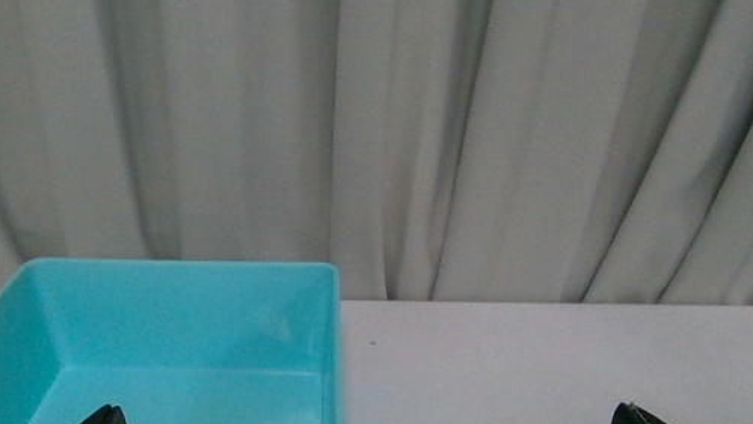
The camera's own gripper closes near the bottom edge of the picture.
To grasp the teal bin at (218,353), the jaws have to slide left.
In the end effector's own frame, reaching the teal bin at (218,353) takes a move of 8.1 cm left, 23.2 cm down and 32.7 cm forward.
